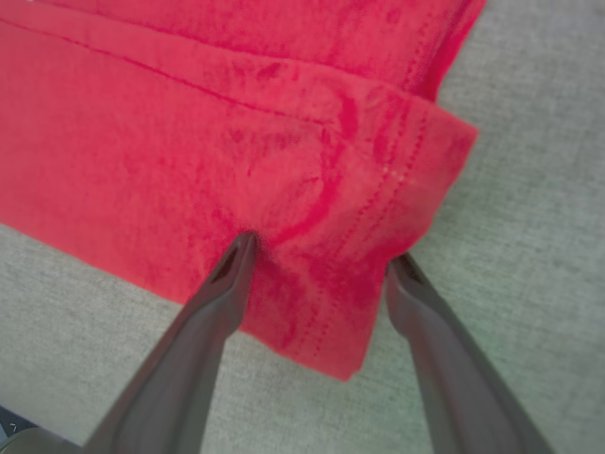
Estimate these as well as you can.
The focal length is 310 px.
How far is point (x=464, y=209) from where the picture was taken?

Approximately 88 mm.

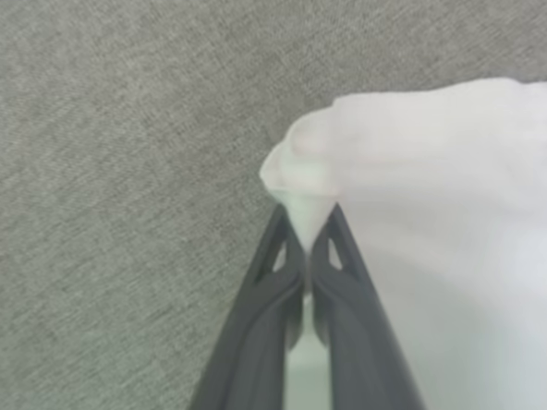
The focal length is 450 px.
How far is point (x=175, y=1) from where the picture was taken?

Approximately 130 mm.

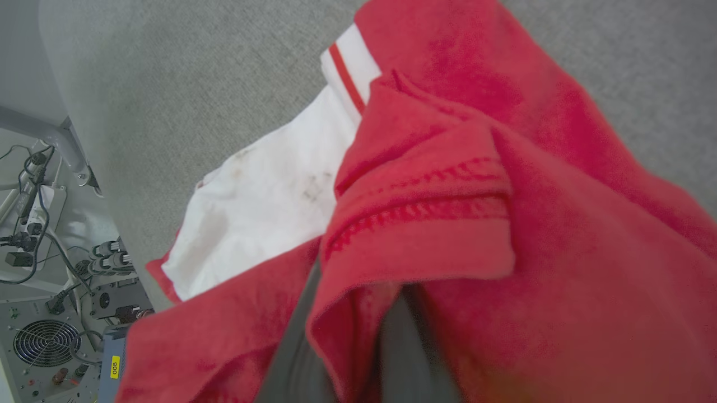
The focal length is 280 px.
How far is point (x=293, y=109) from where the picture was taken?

Approximately 125 mm.

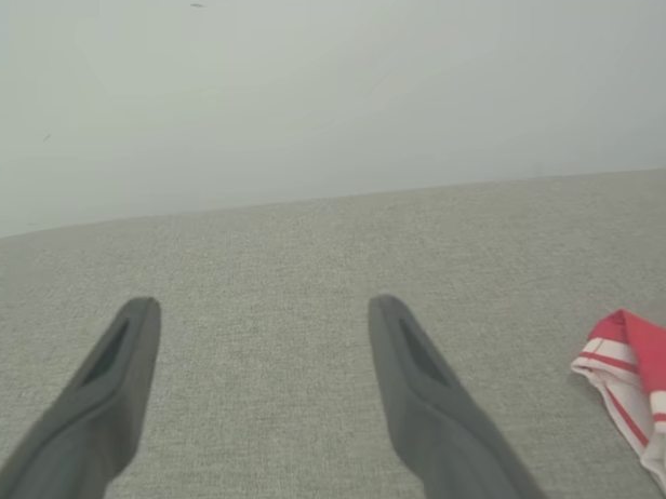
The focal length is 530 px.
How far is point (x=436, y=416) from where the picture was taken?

Approximately 76 mm.

